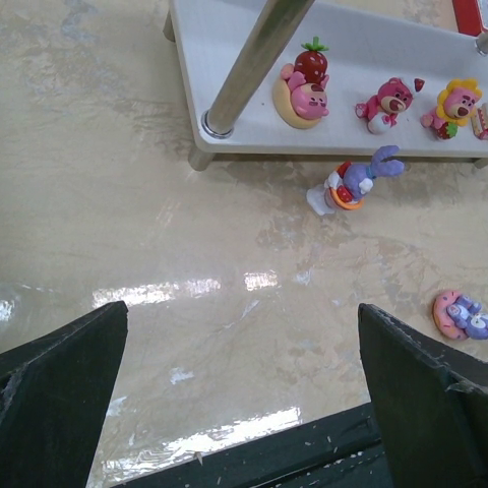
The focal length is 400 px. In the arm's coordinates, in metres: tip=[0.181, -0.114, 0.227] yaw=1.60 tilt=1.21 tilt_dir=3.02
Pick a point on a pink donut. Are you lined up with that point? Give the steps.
Pink donut: pixel (470, 317)
Spot straight below the gripper: (149, 354)
Offset right in the picture: about 0.360 m
Offset up in the picture: about 0.052 m
Picture right, in the arm's axes = (cos(yaw), sin(yaw)) = (cos(1.60), sin(1.60)) = (-0.029, 1.000)
Picture up, in the arm's axes = (-sin(yaw), cos(yaw)) = (-1.000, -0.029)
Move = offset right * picture right + offset up * picture up = 0.360 * (-0.029, 1.000) + 0.052 * (-1.000, -0.029) = (-0.062, 0.358) m
New position = tip + move = (0.181, -0.114) + (-0.062, 0.358) = (0.119, 0.244) m
Distance to move = sqrt((-0.062)^2 + 0.358^2) = 0.363 m
Lined up (within 0.02 m)? 0.363 >= 0.02, so no
